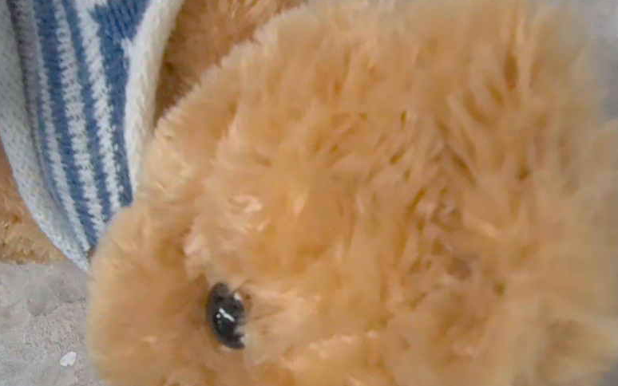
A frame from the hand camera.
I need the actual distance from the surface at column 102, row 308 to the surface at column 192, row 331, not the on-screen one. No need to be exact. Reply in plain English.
The straight-line distance between the surface at column 102, row 308 and the surface at column 192, row 331 is 2 centimetres.

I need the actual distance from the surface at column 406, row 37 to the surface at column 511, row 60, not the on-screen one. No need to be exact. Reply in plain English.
The straight-line distance between the surface at column 406, row 37 and the surface at column 511, row 60 is 2 centimetres.

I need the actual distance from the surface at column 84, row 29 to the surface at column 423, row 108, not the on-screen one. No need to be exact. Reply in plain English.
The straight-line distance between the surface at column 84, row 29 and the surface at column 423, row 108 is 10 centimetres.

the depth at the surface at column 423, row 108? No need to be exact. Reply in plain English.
From the viewpoint of this photo, the surface at column 423, row 108 is 9 centimetres away.

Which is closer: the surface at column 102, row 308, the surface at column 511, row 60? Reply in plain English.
Between the surface at column 102, row 308 and the surface at column 511, row 60, the one closer to the camera is the surface at column 511, row 60.

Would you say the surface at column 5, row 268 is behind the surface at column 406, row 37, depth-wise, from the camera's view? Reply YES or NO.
YES

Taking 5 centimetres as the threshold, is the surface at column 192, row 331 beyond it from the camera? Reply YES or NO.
YES

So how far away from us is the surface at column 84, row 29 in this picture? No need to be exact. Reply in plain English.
The camera sees the surface at column 84, row 29 at a depth of 15 centimetres.

